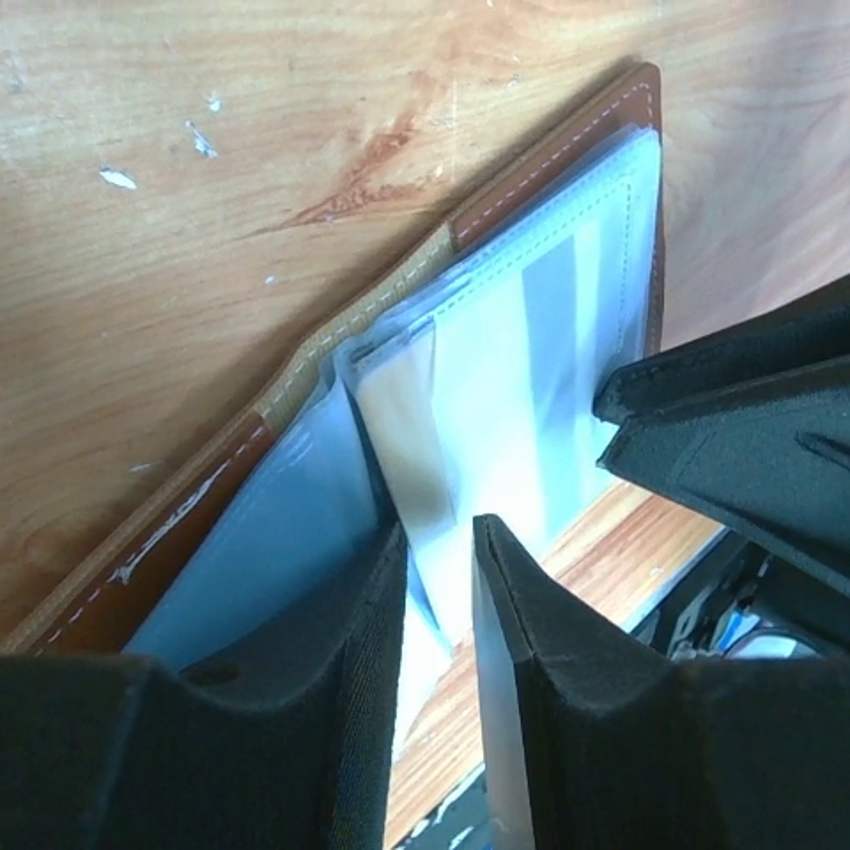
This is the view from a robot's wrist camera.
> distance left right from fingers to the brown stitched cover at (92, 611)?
The horizontal offset in the image from the tool tip to the brown stitched cover is 4.7 centimetres left.
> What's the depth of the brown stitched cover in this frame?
From the look of it, the brown stitched cover is 10.6 centimetres from the camera.
